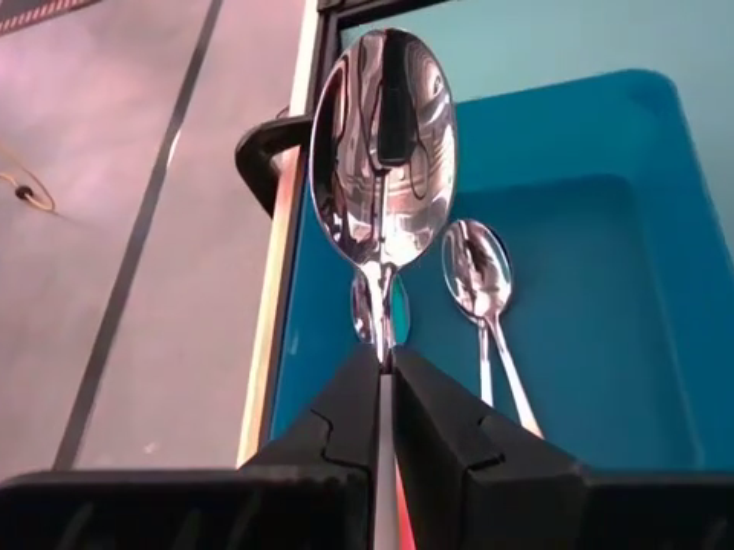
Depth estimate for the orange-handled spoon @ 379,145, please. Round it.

4 inches

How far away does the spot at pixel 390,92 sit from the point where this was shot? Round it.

4 inches

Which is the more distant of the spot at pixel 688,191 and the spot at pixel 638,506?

The spot at pixel 688,191

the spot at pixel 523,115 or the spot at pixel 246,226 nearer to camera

The spot at pixel 523,115

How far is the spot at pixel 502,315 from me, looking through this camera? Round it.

11 inches

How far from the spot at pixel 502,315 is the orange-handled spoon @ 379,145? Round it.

7 inches

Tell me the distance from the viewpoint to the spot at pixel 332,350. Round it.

11 inches

